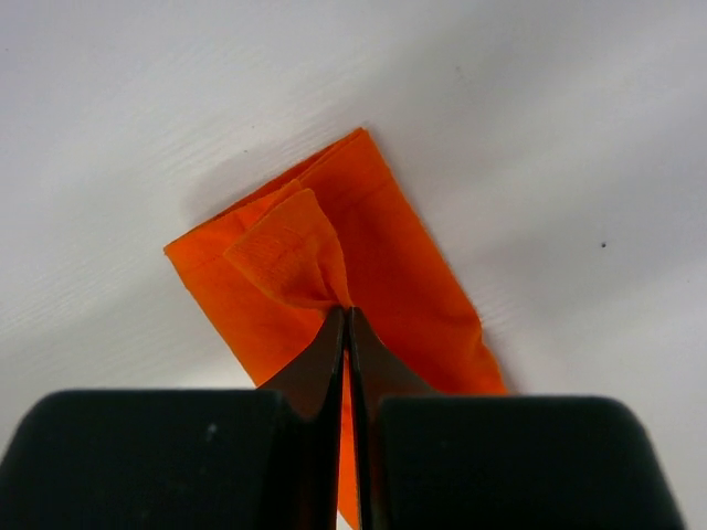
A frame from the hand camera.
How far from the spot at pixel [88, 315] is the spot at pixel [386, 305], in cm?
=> 16.8 cm
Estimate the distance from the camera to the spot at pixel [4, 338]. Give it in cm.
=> 25.5 cm
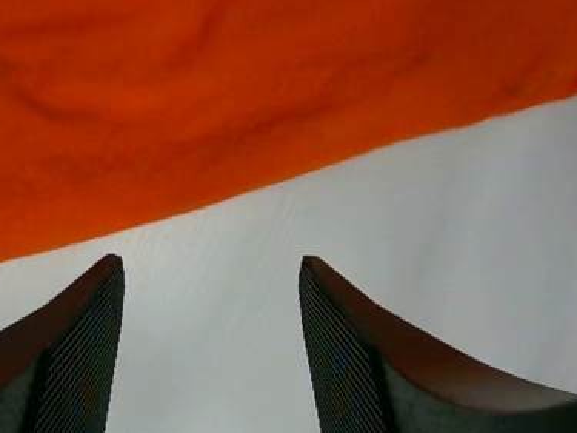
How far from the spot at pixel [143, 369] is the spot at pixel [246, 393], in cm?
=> 8.1 cm
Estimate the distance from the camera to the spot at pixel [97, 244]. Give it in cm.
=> 32.8 cm
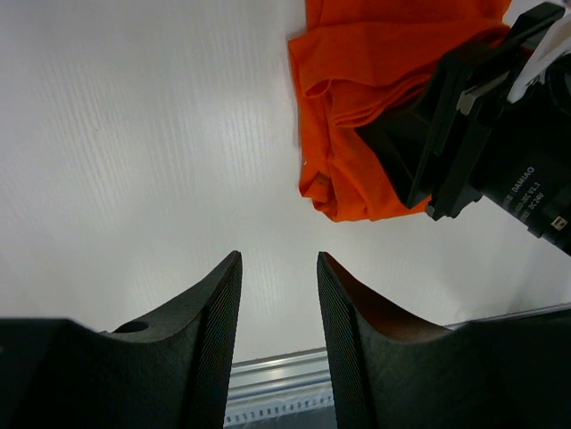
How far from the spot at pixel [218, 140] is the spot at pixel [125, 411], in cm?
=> 24.3 cm
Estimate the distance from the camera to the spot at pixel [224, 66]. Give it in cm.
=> 24.4 cm
